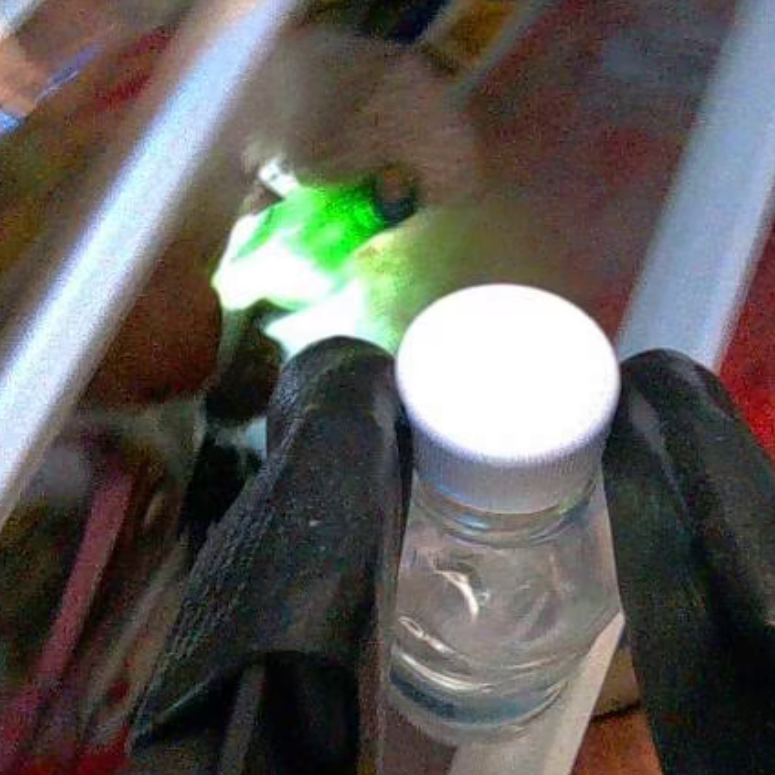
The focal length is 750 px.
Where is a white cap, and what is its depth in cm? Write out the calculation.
Pixel: (509, 381)
Endpoints: (508, 286), (508, 512)
Apparent size = 512 - 286 = 226 px
Physical size: about 2.9 cm
Depth = focal length * physical size / apparent size = 750 * 2.9 / 226 = 9.6 cm
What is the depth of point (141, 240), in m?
0.133
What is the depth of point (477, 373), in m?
0.092
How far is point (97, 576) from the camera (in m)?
0.398
